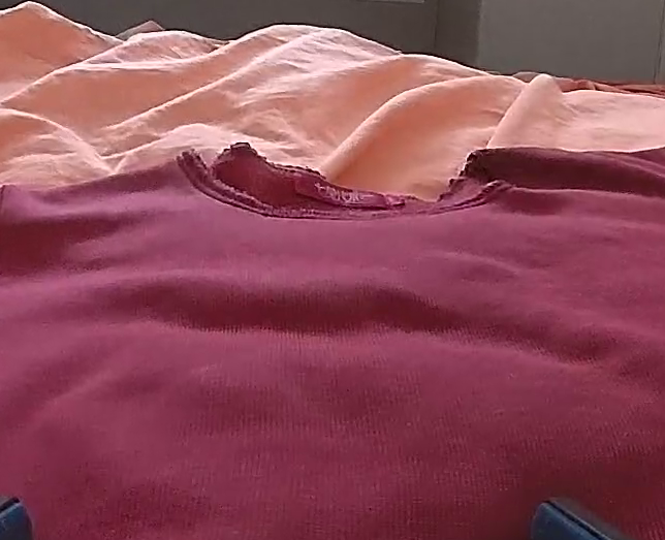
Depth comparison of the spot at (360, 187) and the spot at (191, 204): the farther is the spot at (360, 187).
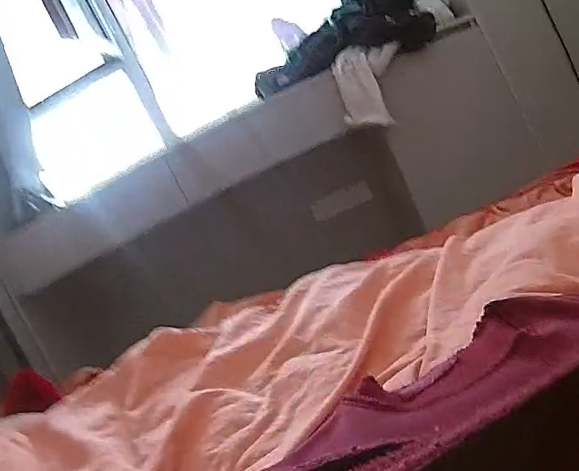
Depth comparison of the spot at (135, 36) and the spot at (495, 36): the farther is the spot at (135, 36).
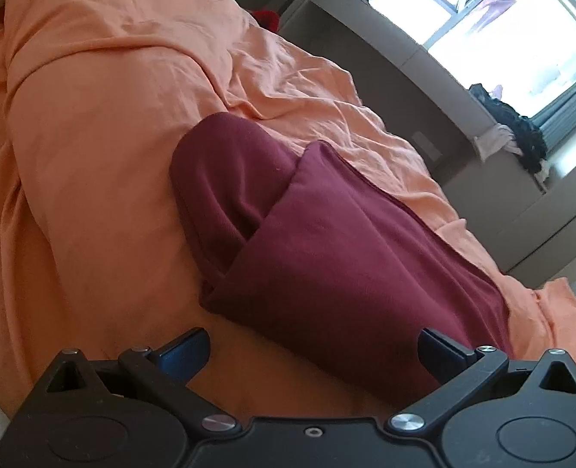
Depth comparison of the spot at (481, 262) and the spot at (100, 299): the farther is the spot at (481, 262).
